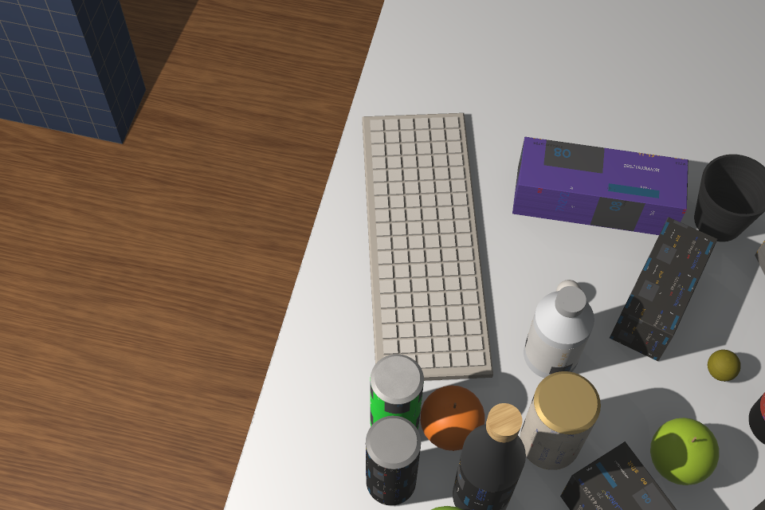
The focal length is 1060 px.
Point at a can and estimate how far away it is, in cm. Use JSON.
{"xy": [392, 460], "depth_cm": 100.0}
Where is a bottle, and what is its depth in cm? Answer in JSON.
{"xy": [491, 461], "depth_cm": 96.4}
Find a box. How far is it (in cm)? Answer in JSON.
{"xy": [599, 186], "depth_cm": 123.0}
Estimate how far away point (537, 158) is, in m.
1.248
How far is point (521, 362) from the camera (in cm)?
119.4
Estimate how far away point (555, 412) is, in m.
1.037
